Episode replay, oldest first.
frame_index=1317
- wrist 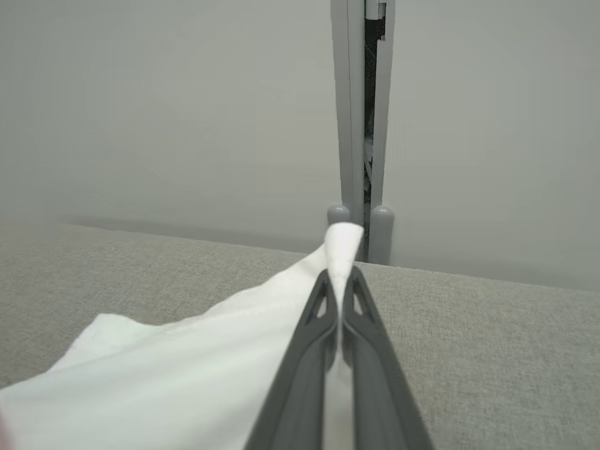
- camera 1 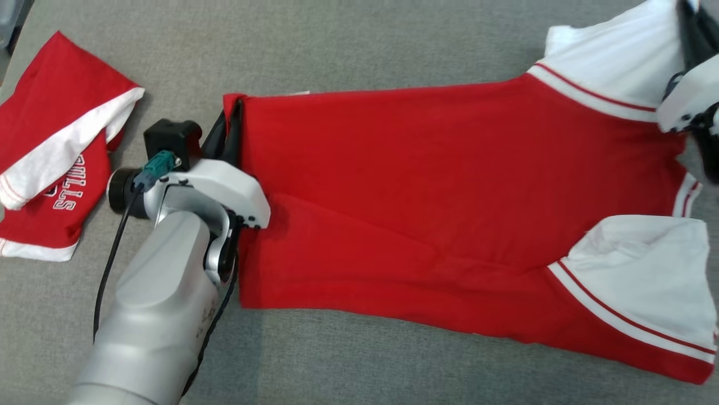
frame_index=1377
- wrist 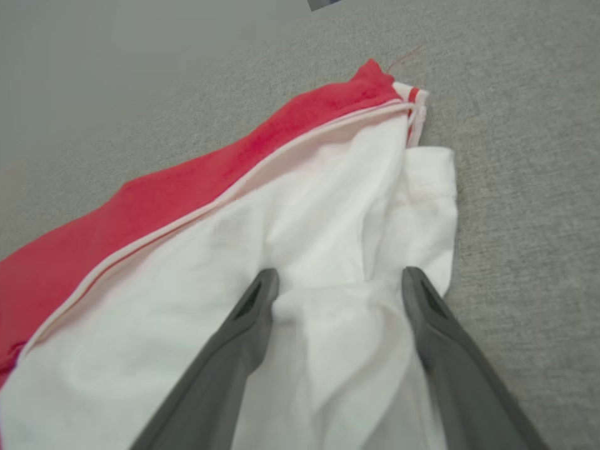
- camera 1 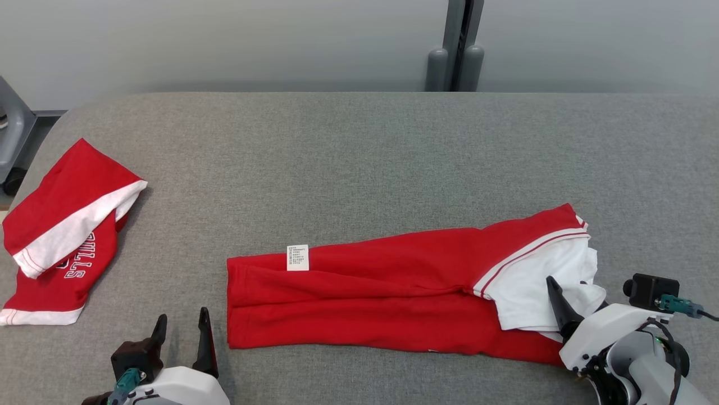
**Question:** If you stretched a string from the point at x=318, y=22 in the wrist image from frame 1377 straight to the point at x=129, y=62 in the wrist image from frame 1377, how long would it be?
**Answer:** About 50.7 cm, straight-line.

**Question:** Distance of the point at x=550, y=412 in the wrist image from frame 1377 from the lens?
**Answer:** Close to 6.5 cm.

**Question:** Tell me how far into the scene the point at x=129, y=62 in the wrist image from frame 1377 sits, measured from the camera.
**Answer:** Around 59.2 cm.

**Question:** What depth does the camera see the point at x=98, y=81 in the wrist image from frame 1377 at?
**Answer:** Close to 62.9 cm.

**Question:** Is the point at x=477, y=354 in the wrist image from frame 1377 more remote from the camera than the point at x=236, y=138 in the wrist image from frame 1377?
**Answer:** nope

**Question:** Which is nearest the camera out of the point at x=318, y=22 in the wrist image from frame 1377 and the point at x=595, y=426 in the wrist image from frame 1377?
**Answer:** The nearer one is the point at x=595, y=426 in the wrist image from frame 1377.

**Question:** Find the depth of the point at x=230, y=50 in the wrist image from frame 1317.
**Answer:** Looks like 36.7 cm.

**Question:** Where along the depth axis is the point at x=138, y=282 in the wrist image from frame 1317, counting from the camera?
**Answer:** About 26.8 cm from the camera.

